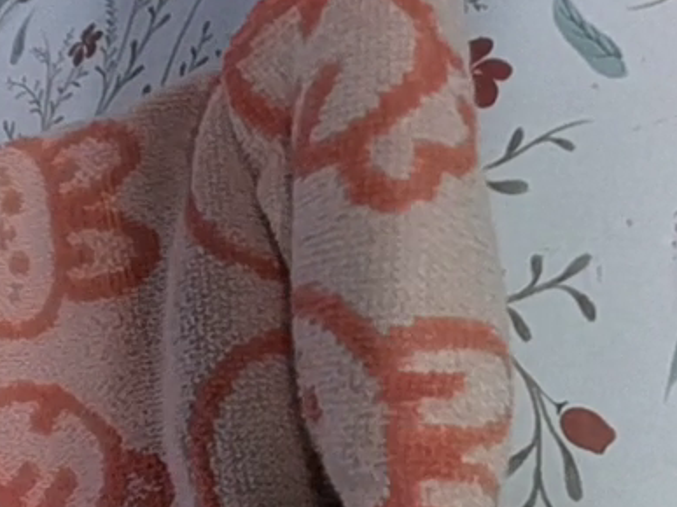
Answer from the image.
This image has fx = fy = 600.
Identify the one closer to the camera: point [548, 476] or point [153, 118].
point [548, 476]
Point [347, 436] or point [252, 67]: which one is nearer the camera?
point [347, 436]
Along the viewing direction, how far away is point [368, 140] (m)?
0.08
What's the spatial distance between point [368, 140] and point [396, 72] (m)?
0.01
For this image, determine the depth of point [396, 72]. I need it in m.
0.08
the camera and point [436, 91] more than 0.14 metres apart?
nope
